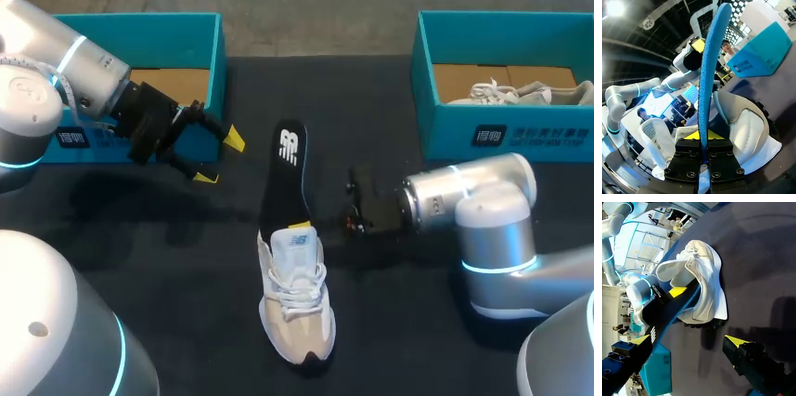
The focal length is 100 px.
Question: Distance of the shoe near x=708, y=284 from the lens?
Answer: approx. 8.7 in

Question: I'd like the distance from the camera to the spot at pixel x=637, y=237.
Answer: approx. 99.8 in

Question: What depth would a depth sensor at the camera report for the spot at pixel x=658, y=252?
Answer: approx. 128.4 in

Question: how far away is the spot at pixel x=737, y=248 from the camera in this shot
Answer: approx. 9.1 in

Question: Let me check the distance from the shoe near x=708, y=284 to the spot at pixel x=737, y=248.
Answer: approx. 5.3 in

